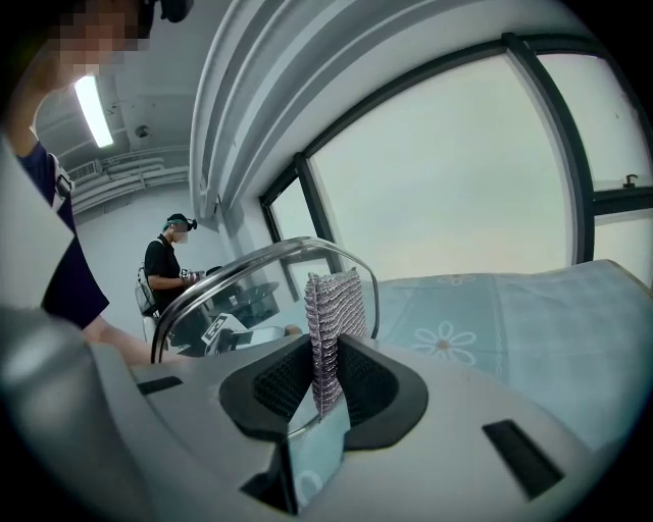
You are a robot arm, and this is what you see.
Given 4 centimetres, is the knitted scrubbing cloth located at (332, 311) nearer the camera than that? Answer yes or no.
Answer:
no
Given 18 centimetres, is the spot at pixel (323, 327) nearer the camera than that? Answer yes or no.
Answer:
yes
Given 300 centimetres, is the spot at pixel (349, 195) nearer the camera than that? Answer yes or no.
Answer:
yes
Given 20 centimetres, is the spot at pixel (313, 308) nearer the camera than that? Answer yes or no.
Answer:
yes
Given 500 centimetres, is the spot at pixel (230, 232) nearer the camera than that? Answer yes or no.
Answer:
yes
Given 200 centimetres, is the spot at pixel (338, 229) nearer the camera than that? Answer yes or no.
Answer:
yes
